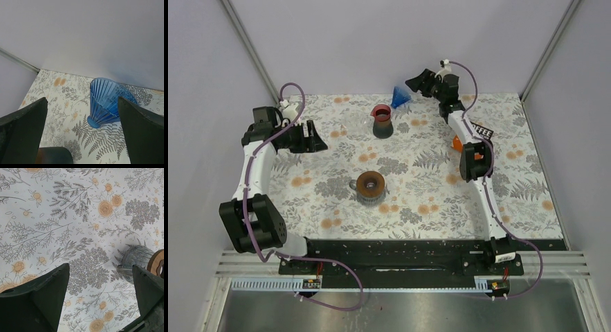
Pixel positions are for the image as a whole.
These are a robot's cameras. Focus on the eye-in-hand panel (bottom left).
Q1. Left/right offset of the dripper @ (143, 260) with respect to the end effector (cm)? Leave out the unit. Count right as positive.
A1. 9.7

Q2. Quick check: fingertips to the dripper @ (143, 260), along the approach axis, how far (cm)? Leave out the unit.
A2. 10.3

